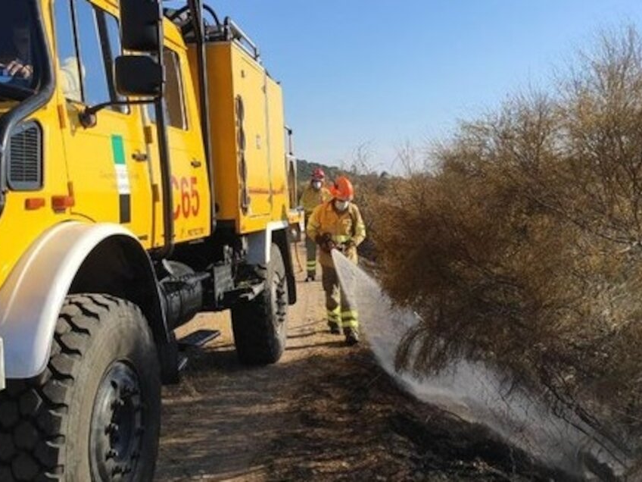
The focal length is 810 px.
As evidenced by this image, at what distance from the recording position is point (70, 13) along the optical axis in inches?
158

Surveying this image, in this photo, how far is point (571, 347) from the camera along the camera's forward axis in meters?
5.64

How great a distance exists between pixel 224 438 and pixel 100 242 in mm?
2436

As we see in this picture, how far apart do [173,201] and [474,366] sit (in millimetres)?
2808

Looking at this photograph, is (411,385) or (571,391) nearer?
(571,391)

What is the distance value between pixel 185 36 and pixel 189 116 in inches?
32.3

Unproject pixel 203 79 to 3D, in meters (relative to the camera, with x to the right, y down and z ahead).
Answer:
(-0.89, -1.22, 6.11)

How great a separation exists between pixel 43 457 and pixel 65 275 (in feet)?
2.24

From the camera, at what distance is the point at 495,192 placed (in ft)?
20.5

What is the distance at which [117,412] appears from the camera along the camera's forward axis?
365cm

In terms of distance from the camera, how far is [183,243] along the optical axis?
6.10 meters

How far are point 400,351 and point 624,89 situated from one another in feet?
9.14

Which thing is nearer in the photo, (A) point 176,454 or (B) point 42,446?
(B) point 42,446

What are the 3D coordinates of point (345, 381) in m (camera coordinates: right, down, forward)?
(0.22, 1.26, 7.26)

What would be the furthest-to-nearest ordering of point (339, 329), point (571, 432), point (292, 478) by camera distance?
point (339, 329), point (571, 432), point (292, 478)

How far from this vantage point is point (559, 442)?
5862 millimetres

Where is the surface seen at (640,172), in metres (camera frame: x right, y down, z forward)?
(2.27, -0.49, 5.71)

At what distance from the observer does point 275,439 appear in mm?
5594

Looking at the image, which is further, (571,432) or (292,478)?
(571,432)

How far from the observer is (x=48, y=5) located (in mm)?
3768

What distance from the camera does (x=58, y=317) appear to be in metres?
3.28

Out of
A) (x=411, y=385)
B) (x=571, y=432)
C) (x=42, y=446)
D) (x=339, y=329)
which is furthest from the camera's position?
(x=339, y=329)

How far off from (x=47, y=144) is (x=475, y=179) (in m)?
3.89
